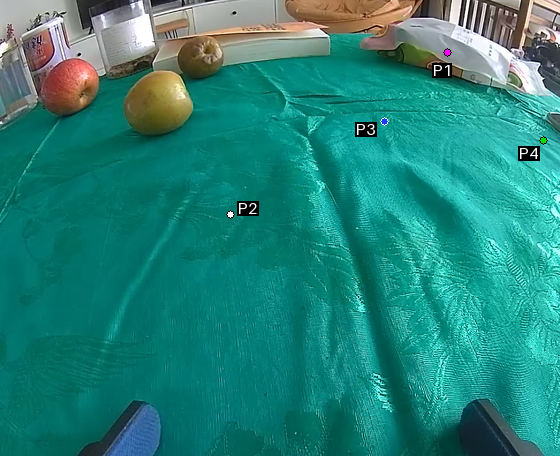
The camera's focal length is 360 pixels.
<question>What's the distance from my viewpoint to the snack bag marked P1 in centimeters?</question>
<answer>The snack bag marked P1 sits about 32.7 centimetres away.</answer>
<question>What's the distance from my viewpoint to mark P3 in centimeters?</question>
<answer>Approximately 25.2 centimetres.</answer>
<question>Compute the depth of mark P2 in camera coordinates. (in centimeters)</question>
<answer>The camera is 18.0 centimetres from mark P2.</answer>
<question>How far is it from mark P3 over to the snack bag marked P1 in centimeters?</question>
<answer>Straight line: 17.3 centimetres.</answer>
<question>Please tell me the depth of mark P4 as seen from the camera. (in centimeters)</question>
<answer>I'd estimate 24.4 centimetres.</answer>
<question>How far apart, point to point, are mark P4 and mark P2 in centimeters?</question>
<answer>27.2 centimetres or so.</answer>
